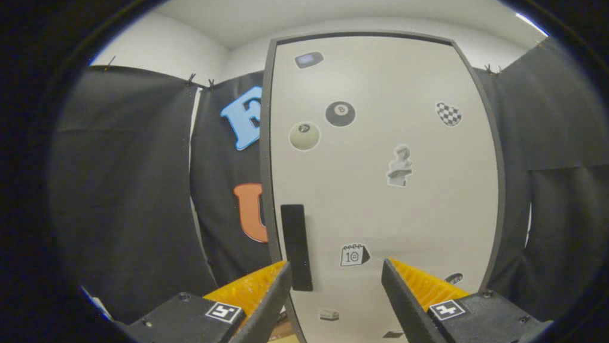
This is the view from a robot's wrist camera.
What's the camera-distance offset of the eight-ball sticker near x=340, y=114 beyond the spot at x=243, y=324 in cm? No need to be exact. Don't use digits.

Twenty centimetres

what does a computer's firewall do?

it filters network traffic to help block unwanted connections.

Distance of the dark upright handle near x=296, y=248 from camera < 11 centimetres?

No

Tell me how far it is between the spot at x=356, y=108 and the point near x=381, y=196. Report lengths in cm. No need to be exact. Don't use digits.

Fourteen centimetres

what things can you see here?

white door-like panel, stickers, dark handle, big letters, black curtains, gripper

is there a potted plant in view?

no, there's no potted plant in view.

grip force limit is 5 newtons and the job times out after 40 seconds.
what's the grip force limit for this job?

the grip force limit is 5 newtons.

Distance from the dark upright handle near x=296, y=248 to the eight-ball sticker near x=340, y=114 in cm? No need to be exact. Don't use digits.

Twenty-two centimetres

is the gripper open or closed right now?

it's open, with a gap between the two fingers.

